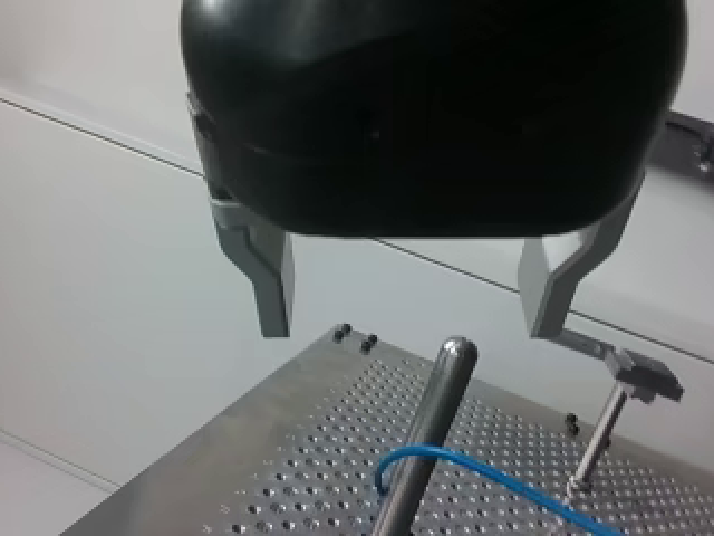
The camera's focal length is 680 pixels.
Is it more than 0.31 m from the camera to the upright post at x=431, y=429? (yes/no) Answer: No
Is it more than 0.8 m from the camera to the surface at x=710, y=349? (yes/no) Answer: Yes
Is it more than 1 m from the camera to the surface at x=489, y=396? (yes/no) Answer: No
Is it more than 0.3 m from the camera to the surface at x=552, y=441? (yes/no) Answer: Yes
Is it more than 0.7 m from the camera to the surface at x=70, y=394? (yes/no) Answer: Yes
